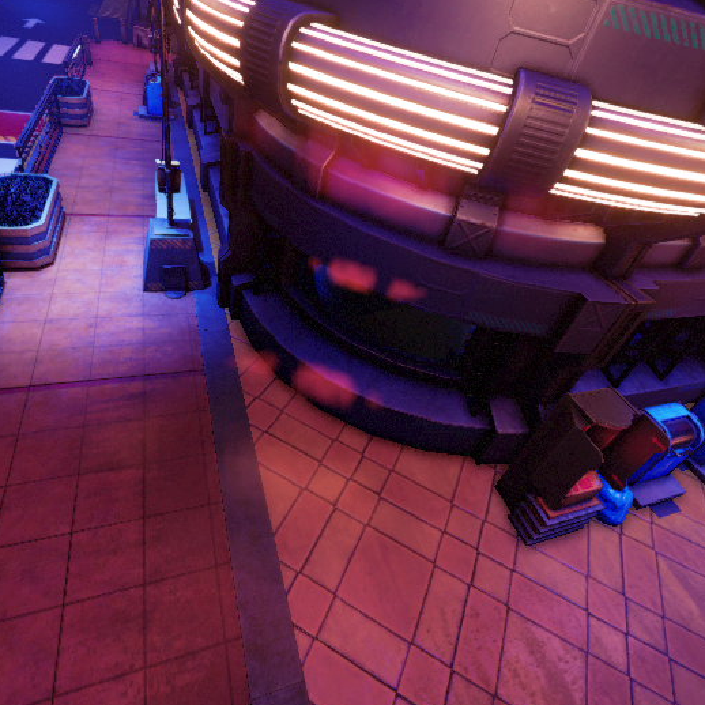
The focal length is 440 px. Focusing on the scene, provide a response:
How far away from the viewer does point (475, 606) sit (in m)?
5.09

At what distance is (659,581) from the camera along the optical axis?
19.1 feet

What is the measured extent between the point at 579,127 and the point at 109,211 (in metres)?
9.61

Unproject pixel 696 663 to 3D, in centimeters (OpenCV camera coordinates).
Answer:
(379, 341, 520)

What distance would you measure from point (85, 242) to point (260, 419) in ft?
18.1

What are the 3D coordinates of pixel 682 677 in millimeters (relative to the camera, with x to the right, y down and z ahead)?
(3542, 3467, 5062)

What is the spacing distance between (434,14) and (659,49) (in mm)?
1689

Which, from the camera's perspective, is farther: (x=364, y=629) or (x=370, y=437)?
(x=370, y=437)

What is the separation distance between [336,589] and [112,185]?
10317 millimetres

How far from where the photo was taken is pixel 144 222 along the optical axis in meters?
9.38

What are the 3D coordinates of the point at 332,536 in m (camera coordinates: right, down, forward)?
(-0.24, 2.14, 5.28)

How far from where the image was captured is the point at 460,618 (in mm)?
4962

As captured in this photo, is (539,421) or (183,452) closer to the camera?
(183,452)

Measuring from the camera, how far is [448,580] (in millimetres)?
5227

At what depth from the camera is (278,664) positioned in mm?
4280

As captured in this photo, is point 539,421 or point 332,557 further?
point 539,421

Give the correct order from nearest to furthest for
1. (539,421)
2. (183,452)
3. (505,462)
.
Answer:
(183,452) < (539,421) < (505,462)

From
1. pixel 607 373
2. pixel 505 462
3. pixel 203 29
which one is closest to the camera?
pixel 203 29

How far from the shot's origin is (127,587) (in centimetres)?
445

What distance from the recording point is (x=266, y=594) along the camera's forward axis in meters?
4.67

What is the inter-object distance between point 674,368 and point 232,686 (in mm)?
8529

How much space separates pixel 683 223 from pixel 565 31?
2223mm

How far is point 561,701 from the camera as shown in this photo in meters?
4.63
